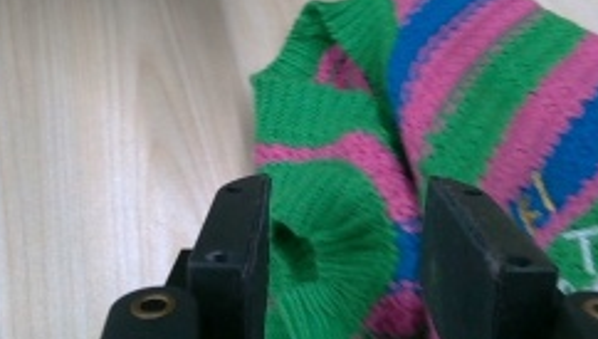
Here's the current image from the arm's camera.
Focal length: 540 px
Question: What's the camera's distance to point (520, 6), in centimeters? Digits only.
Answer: 17.3

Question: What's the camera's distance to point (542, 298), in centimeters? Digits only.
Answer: 7.0

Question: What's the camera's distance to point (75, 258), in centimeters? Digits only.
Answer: 19.1

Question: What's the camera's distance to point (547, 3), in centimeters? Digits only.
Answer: 20.6

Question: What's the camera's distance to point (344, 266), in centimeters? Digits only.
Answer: 12.8

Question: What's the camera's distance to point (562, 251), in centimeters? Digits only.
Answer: 14.0

